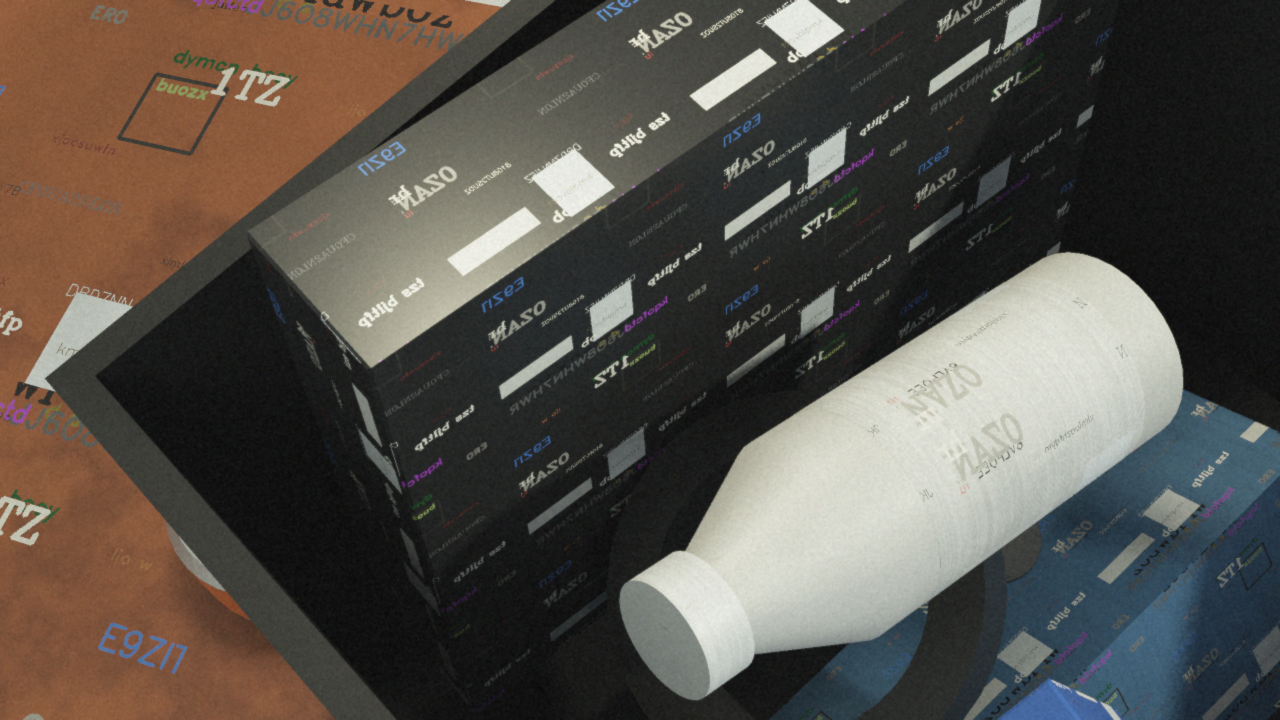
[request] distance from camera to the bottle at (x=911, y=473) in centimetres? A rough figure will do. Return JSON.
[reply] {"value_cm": 42}
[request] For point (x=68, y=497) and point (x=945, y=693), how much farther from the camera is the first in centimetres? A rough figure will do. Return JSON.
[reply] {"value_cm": 23}
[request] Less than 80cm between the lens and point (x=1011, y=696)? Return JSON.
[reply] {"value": true}
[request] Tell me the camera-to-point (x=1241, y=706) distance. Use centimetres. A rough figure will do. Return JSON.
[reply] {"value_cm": 54}
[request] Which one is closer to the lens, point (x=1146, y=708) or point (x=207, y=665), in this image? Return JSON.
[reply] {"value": "point (x=1146, y=708)"}
